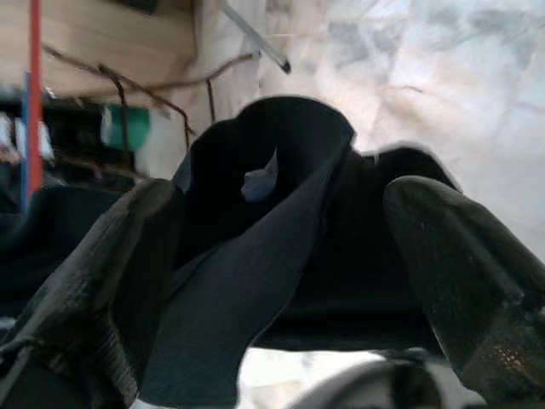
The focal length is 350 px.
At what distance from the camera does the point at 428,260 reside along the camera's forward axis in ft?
0.256

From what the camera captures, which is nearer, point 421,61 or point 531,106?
point 531,106

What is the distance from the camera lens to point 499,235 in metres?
0.068

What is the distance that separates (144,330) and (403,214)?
0.063m

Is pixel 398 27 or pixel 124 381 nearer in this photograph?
pixel 124 381

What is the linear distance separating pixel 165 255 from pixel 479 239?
6.6 cm

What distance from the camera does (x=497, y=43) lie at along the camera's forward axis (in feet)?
2.284

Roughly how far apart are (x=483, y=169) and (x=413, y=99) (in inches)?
9.05

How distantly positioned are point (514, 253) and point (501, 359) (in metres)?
0.019

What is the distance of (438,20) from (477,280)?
0.894 meters

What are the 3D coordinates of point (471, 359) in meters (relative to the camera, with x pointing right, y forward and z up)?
(0.038, 0.067, -0.031)

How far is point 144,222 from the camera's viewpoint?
0.237 ft

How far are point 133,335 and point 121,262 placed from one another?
0.015 metres

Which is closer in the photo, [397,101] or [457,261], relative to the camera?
[457,261]

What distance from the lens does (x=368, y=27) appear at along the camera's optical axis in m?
0.909

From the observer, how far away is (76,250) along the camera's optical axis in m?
0.067

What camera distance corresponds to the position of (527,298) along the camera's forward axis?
0.056 meters

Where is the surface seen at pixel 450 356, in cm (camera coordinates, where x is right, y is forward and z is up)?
(3.7, 7.2, -3.3)

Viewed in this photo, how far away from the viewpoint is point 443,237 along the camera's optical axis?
71 mm

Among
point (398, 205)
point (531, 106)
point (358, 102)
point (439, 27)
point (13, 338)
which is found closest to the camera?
point (13, 338)

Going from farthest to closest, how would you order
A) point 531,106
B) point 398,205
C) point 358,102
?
1. point 358,102
2. point 531,106
3. point 398,205

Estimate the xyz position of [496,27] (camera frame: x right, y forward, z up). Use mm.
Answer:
(449, 699, 349)

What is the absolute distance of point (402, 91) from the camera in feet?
2.750
